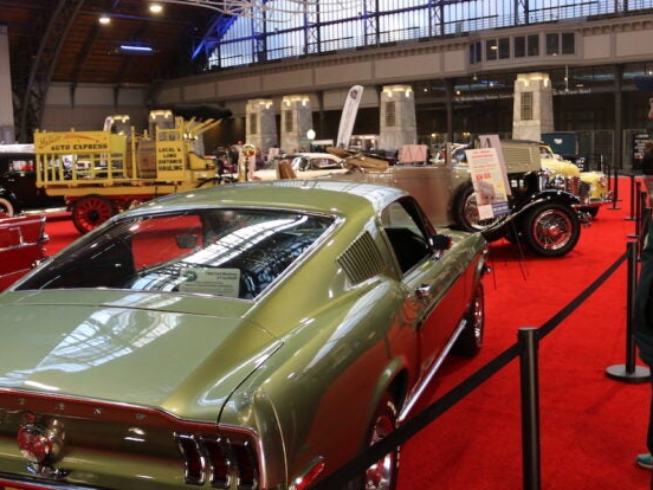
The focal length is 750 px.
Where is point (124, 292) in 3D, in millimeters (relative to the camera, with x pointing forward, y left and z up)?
(3162, 857, -204)

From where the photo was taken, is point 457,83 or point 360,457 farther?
point 457,83

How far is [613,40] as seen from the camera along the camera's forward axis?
31.1 metres

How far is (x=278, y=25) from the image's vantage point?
41999 mm

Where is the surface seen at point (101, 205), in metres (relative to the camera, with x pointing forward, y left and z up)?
(15.79, 4.77, 0.84)

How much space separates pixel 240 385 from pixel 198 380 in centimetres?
14

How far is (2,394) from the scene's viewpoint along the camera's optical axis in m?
2.45

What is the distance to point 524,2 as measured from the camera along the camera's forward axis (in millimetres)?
33634

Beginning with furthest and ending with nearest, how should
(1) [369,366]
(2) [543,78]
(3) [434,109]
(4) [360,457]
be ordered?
(3) [434,109]
(2) [543,78]
(1) [369,366]
(4) [360,457]

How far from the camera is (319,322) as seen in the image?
9.65 ft

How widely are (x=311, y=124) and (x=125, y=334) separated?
38240 mm

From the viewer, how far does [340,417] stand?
8.89 feet

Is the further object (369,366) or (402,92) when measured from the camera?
(402,92)

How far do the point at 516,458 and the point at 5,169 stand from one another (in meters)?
16.5

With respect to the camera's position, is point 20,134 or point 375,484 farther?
point 20,134

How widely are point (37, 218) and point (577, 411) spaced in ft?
18.1

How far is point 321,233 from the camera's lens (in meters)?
3.45

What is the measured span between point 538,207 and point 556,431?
657 cm

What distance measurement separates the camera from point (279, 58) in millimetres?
42270

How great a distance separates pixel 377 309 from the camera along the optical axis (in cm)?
326

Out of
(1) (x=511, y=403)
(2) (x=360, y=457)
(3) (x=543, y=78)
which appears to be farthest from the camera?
(3) (x=543, y=78)

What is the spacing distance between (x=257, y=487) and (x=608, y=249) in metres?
10.1

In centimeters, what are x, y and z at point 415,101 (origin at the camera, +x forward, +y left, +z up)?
(3795, -450, 725)
